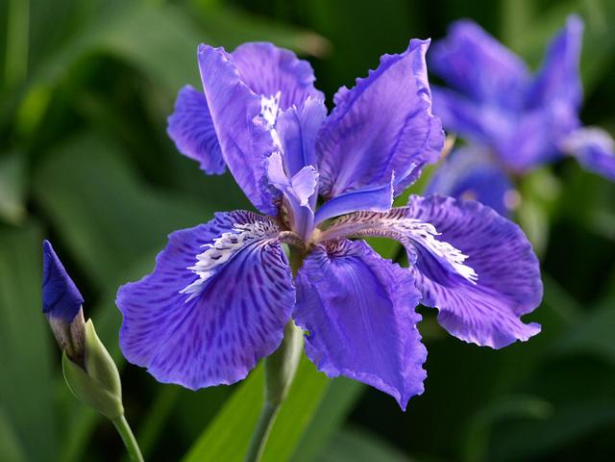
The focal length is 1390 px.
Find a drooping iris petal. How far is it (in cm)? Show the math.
Position in the image: (461, 265)
Endpoints: (357, 213), (538, 326)
Apparent span = sqrt((538 - 357)^2 + (326 - 213)^2) = 213 px
Real span: about 5.1 cm
Distance from the camera = focal length * real span / apparent span = 1390 * 5.1 / 213 = 33.3 cm
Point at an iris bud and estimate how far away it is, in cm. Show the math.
Position in the image: (79, 341)
Endpoints: (42, 244), (111, 418)
Apparent span = sqrt((111 - 42)^2 + (418 - 244)^2) = 187 px
Real span: about 4.2 cm
Distance from the camera = focal length * real span / apparent span = 1390 * 4.2 / 187 = 31.2 cm
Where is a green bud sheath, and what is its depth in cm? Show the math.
Position in the image: (95, 377)
Endpoints: (86, 322), (110, 419)
Apparent span = sqrt((110 - 86)^2 + (419 - 322)^2) = 100 px
Real span: about 2.3 cm
Distance from the camera = focal length * real span / apparent span = 1390 * 2.3 / 100 = 32.0 cm
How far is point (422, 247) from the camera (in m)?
0.33
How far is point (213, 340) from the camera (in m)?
0.30
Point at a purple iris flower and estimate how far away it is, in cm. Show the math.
Position in the image: (336, 271)
Endpoints: (172, 234), (535, 257)
Apparent span = sqrt((535 - 172)^2 + (257 - 234)^2) = 364 px
Real span: about 8.5 cm
Distance from the camera = focal length * real span / apparent span = 1390 * 8.5 / 364 = 32.5 cm
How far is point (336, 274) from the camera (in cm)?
31.5
